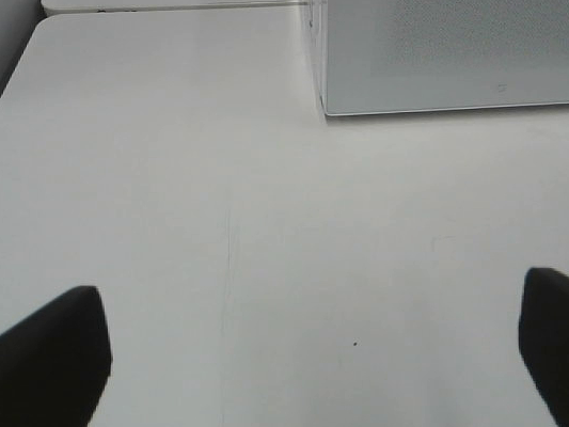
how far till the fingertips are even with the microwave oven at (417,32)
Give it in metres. Around 0.381 meters.
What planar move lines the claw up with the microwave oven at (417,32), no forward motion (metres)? 0.094 meters to the right, 0.034 meters up.
